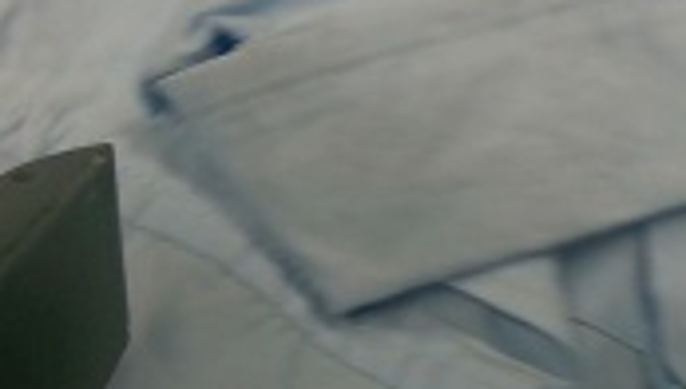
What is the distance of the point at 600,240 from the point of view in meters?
0.119

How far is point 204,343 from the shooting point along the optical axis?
0.108 meters

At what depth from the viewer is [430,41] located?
131 millimetres

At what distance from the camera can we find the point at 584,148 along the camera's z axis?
0.125 metres

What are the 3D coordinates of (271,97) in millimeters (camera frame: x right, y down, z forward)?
(-10, -14, 127)

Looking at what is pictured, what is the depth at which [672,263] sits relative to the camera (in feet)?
0.378

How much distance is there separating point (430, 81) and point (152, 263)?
1.87 inches

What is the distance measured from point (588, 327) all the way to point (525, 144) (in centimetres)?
2.9

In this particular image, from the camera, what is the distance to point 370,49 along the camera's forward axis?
0.421 ft

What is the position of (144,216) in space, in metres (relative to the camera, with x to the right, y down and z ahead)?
(-0.027, 0.003, 0.121)

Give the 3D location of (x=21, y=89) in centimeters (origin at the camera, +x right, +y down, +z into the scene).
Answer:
(-4.7, -1.6, 12.9)

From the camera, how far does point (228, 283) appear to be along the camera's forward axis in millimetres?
115

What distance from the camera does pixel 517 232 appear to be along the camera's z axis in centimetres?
11.8

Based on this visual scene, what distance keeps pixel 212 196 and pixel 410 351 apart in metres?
0.036

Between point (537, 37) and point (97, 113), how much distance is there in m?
0.069

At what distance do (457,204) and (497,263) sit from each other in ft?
0.033

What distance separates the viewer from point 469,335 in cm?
11.1

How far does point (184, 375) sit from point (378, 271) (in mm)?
28
